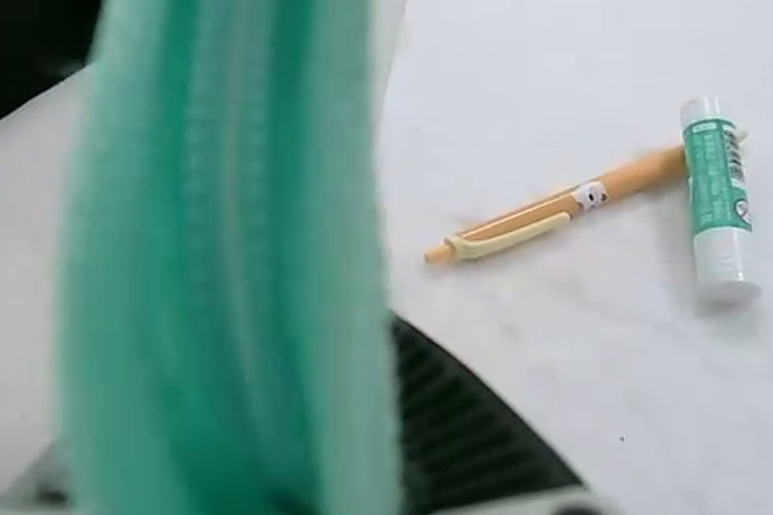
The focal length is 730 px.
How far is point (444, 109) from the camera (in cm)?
35.7
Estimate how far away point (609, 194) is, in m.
0.304
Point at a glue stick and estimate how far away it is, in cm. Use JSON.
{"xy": [720, 207], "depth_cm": 27.0}
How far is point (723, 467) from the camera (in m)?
0.236
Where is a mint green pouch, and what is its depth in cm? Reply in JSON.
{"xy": [229, 402], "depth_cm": 11.8}
